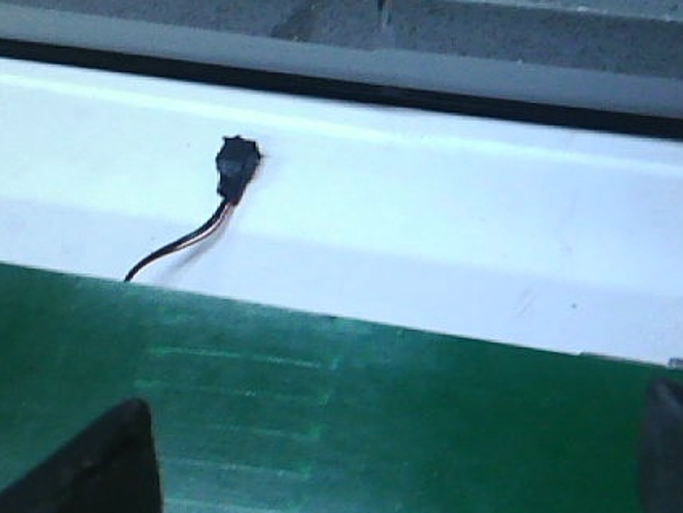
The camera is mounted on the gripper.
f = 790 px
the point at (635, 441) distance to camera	28.6cm
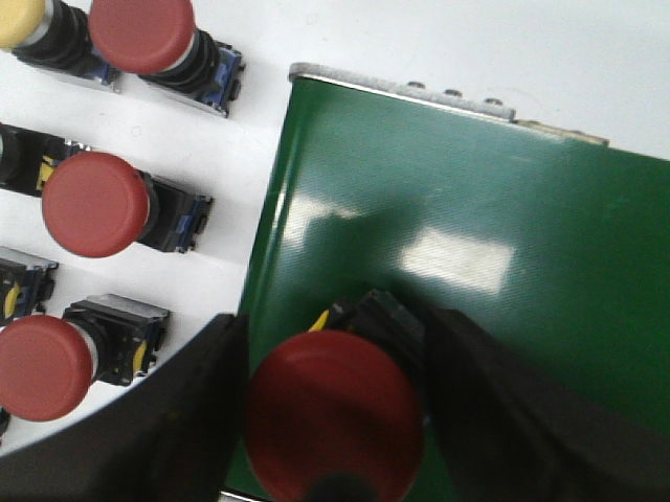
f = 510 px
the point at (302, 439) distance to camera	10.4cm
